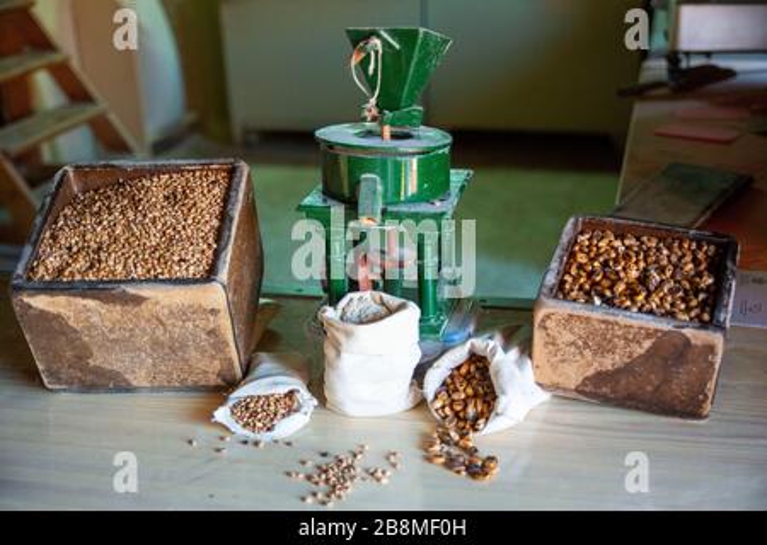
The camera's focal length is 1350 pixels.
Is the weathered wooden box at (145, 305)'s width bigger than 0.1 m? Answer yes or no.
yes
How wide do my fingers need to spread to hold the open sack of grain at (483, 385)? Answer in a sentence.
The estimated width of the open sack of grain at (483, 385) is 0.09 m.
the depth at the weathered wooden box at (145, 305)? Answer in a sentence.
In this image, the depth of the weathered wooden box at (145, 305) is roughly 1.23 m.
From this photo, how wide is the white cloth sack at (501, 377)? Answer in a sentence.
The real width of the white cloth sack at (501, 377) is roughly 0.09 m.
Let's figure out how wide the rope at (374, 65) is. Answer in a sentence.
The true width of the rope at (374, 65) is 0.03 m.
Please, the length of the whole grain pile at (137, 230)? Answer in a sentence.
Tip to tip, the whole grain pile at (137, 230) measures about 0.19 m.
